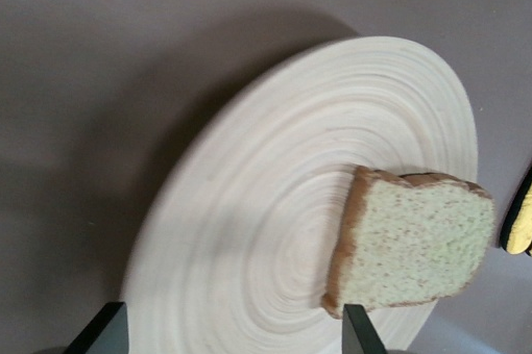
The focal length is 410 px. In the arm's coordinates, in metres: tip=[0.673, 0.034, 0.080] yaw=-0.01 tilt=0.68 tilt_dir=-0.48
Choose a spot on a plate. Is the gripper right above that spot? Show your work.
Plate: pixel (237, 343)
Going straight down, the gripper lands at: (176, 269)
Error right in the image: about 0.043 m
Error up in the image: about -0.084 m
Image right, in the arm's axes = (cos(yaw), sin(yaw)) = (cos(-0.01), sin(-0.01)) = (1.000, -0.010)
Image up, in the arm's axes = (-sin(yaw), cos(yaw)) = (0.010, 1.000)
Move = error right * image right + error up * image up = 0.043 * (1.000, -0.010) + (-0.084) * (0.010, 1.000) = (0.042, -0.084) m
Target = tip + move = (0.673, 0.034) + (0.042, -0.084) = (0.715, -0.050) m
Distance to move = sqrt(0.042^2 + (-0.084)^2) = 0.094 m
Lined up (within 0.02 m)? 0.094 >= 0.02, so no
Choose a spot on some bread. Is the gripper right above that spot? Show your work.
Bread: pixel (417, 230)
Going straight down, the gripper lands at: (176, 269)
Error right in the image: about 0.192 m
Error up in the image: about -0.036 m (as if seen from straight overhead; perspective puts the point's pixel above the landing spot)
Image right, in the arm's axes = (cos(yaw), sin(yaw)) = (cos(-0.01), sin(-0.01)) = (1.000, -0.010)
Image up, in the arm's axes = (-sin(yaw), cos(yaw)) = (0.010, 1.000)
Move = error right * image right + error up * image up = 0.192 * (1.000, -0.010) + (-0.036) * (0.010, 1.000) = (0.192, -0.038) m
Target = tip + move = (0.673, 0.034) + (0.192, -0.038) = (0.865, -0.004) m
Distance to move = sqrt(0.192^2 + (-0.038)^2) = 0.196 m
Lined up (within 0.02 m)? 0.196 >= 0.02, so no
